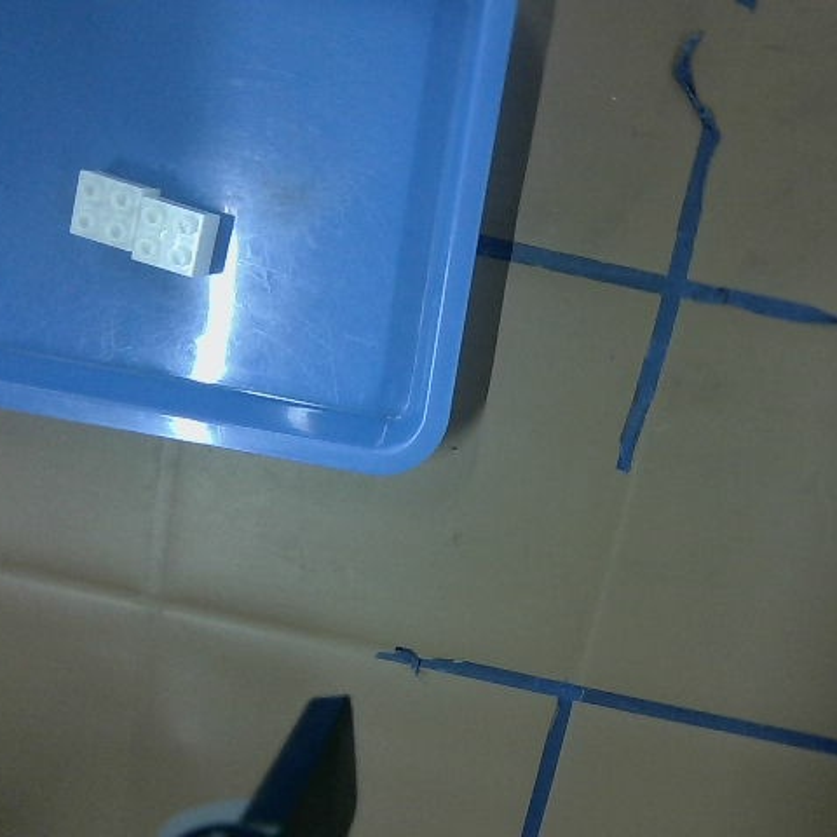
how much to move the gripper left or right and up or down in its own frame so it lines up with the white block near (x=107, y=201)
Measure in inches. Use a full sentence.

The alignment correction needed for the white block near (x=107, y=201) in the gripper frame is 8.8 inches to the left and 5.4 inches up.

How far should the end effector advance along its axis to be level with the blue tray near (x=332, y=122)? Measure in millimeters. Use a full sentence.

The fingertips would draw level with the blue tray near (x=332, y=122) after a forward move of 263 millimeters.

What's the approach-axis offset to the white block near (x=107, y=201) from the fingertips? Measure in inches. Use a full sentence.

For the fingertips to be even with the white block near (x=107, y=201), the arm must advance 9.9 inches.

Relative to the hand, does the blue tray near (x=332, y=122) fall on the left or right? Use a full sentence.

With the gripper as reference, the blue tray near (x=332, y=122) sits to the left.

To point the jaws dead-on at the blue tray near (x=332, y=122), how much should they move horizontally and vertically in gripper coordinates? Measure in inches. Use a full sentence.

In the end effector's frame, pointing the fingers straight at the blue tray near (x=332, y=122) calls for a shift of 4.5 inches to the left and 7.0 inches up.

